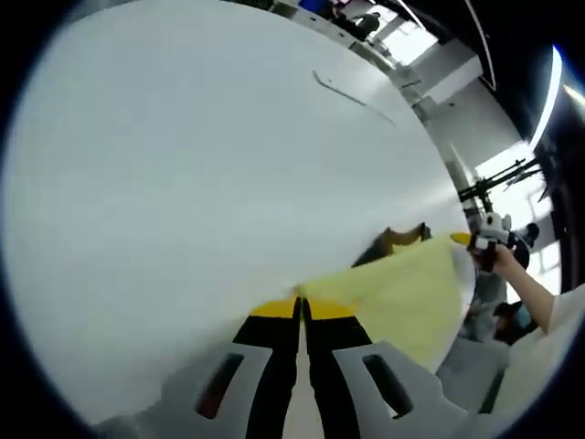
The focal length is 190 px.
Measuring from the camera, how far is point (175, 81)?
0.142m

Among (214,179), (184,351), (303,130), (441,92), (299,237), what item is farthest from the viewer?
(441,92)

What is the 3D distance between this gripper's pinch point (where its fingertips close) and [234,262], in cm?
4.7

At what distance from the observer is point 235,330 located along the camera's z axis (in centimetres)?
10.7

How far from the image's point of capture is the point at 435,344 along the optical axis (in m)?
0.193

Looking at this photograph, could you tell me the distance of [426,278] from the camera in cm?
23.6

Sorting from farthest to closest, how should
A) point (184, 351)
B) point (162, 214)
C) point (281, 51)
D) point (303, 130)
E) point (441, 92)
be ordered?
point (441, 92)
point (281, 51)
point (303, 130)
point (162, 214)
point (184, 351)

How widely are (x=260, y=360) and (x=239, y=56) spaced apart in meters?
0.347

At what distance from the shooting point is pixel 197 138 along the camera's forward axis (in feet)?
0.458

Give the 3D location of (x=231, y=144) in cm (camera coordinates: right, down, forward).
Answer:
(-6.1, -6.3, 15.6)

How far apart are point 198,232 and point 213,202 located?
25mm

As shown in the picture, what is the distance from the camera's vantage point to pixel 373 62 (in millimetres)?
1540

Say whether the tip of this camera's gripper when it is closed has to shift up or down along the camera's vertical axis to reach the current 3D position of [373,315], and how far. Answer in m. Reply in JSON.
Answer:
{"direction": "down", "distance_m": 0.046}

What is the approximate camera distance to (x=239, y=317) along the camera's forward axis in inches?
4.40

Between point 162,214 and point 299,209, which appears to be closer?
point 162,214

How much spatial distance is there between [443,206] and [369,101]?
342 mm

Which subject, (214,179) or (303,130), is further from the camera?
(303,130)

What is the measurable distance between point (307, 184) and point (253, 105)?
110 mm

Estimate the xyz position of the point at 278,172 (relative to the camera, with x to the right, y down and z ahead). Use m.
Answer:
(-0.020, -0.039, 0.171)

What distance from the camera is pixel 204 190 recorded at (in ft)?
0.426

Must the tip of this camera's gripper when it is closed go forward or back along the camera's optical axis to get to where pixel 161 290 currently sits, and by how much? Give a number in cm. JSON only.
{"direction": "back", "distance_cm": 3.3}

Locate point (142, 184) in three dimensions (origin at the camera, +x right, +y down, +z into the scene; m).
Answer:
(-0.114, -0.023, 0.104)

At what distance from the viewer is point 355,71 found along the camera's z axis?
481mm

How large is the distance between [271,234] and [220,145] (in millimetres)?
88

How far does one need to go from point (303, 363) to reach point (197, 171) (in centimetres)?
16.8

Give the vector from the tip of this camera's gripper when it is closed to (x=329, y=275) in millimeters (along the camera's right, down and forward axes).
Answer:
(27, -1, 30)

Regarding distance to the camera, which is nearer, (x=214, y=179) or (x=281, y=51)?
(x=214, y=179)
